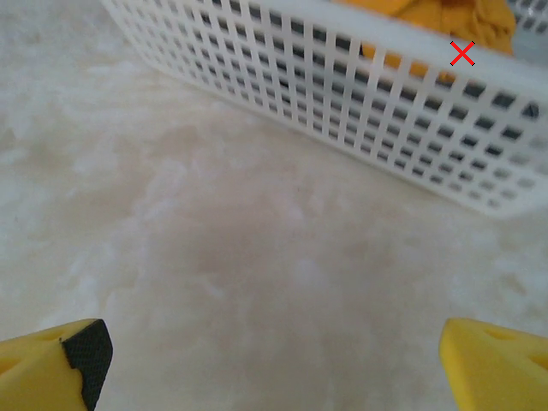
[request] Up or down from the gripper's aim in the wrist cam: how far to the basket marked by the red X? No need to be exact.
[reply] up 71 millimeters
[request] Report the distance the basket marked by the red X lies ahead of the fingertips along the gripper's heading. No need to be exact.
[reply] approx. 47 millimeters
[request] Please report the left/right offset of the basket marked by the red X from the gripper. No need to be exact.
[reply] right 59 millimeters
